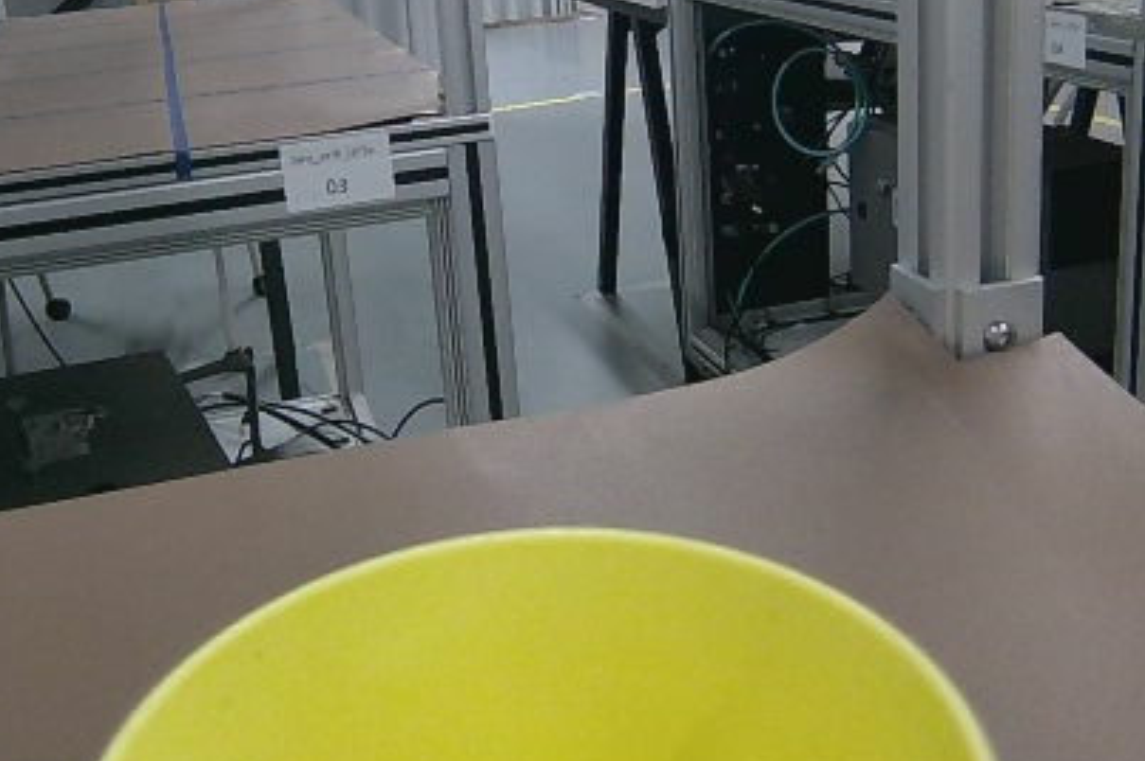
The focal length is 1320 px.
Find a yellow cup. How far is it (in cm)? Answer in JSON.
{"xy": [558, 708], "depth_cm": 18.0}
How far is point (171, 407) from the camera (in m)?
1.656
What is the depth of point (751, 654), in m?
0.167
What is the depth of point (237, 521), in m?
0.355
